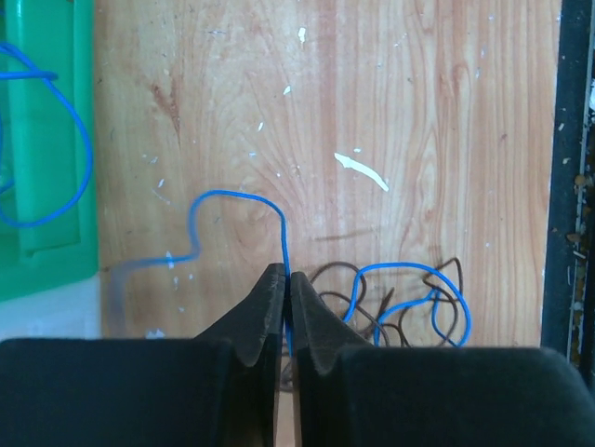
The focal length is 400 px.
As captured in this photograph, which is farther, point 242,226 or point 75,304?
point 242,226

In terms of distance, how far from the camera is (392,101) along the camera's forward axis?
20.3cm

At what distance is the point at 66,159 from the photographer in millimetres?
147

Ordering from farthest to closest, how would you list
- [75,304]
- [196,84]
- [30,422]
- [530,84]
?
1. [530,84]
2. [196,84]
3. [75,304]
4. [30,422]

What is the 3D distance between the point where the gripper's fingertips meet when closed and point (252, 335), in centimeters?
6.6

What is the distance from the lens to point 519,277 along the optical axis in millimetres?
236

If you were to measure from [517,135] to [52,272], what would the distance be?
232 mm

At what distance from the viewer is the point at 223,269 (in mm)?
204

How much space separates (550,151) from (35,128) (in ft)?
0.813

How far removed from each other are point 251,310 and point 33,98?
108 millimetres

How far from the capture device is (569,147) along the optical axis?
0.237m

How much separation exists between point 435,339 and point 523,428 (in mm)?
219

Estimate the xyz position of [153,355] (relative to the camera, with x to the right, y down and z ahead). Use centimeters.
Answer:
(-1.2, 1.1, 3.3)

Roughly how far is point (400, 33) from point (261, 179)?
9.8 centimetres

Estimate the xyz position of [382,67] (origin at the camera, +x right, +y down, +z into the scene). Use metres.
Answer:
(0.042, -0.077, 0.199)

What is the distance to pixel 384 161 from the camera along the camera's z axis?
0.208 meters

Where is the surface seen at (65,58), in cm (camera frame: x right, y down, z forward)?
(-8.4, -6.0, 14.2)

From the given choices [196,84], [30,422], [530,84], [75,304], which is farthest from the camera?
[530,84]

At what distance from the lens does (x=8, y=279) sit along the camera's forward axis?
0.134 m

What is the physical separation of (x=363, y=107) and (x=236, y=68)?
64 mm

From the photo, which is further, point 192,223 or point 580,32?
point 580,32

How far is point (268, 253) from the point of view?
0.677 ft

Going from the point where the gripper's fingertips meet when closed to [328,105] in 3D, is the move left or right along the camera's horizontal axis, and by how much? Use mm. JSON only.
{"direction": "right", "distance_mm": 19}

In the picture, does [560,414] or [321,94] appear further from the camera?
[321,94]

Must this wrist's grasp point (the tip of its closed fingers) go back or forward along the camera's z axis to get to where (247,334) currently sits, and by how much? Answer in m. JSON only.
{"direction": "back", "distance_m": 0.064}

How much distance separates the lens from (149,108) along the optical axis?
0.183 metres

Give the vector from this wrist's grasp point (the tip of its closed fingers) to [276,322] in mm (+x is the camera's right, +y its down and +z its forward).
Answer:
(-1, 4, -53)
